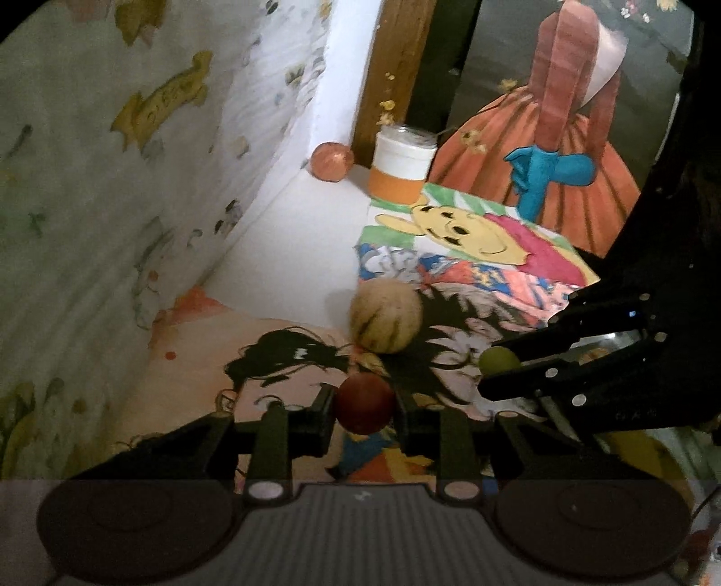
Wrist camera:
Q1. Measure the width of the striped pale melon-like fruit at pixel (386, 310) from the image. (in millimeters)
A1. 50 millimeters

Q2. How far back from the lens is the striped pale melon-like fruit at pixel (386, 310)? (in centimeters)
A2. 22.2 centimeters

